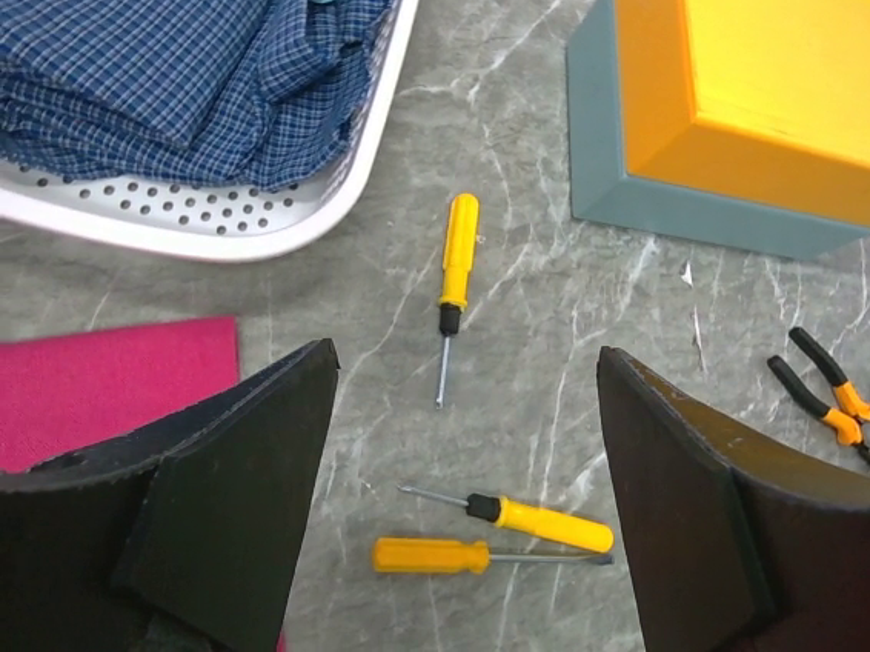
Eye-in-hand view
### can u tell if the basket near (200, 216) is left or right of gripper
Left.

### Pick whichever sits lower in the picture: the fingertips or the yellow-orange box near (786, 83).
The fingertips.

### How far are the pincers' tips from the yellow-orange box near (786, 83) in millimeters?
318 mm.

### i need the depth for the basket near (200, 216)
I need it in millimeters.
357 mm.

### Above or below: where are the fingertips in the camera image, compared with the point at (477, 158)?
Below.

